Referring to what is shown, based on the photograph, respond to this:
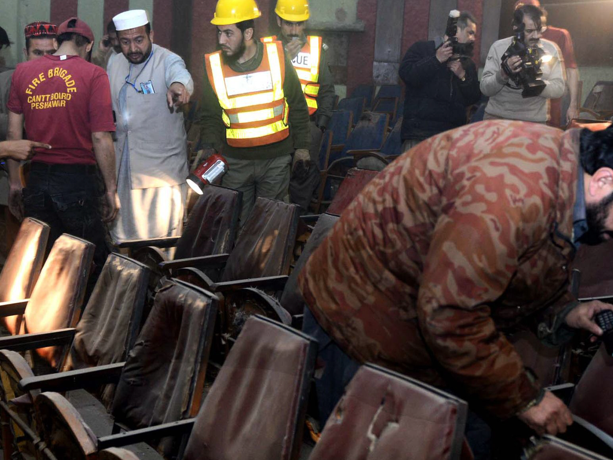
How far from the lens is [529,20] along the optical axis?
4.84m

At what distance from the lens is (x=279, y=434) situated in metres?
1.97

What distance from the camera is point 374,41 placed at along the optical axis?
10.5m

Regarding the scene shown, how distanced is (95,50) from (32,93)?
5.74m

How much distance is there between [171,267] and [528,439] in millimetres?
2478

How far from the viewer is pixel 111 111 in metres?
4.10

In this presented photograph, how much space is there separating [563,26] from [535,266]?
32.9 ft

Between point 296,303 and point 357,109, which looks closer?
point 296,303

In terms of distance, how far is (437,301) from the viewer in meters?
1.65

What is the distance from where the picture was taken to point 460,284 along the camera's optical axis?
1.63 metres

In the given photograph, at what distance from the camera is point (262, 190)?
4989mm

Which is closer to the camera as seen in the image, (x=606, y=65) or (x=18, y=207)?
(x=18, y=207)

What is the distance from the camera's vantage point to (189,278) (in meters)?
4.04

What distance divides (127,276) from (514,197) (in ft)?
5.73

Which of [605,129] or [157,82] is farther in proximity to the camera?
[157,82]

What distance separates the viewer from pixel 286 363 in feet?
6.72

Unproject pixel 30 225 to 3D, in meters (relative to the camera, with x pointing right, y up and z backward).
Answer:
(-1.23, 0.01, -3.85)

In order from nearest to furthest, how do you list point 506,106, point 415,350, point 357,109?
point 415,350 → point 506,106 → point 357,109

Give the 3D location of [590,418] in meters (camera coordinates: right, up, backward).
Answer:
(0.81, -0.54, -2.32)

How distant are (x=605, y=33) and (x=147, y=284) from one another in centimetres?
914

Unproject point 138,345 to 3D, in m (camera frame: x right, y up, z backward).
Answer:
(-0.52, -0.36, -2.64)

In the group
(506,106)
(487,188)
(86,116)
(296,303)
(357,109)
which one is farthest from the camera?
(357,109)

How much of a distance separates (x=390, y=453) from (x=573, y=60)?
4.51 metres
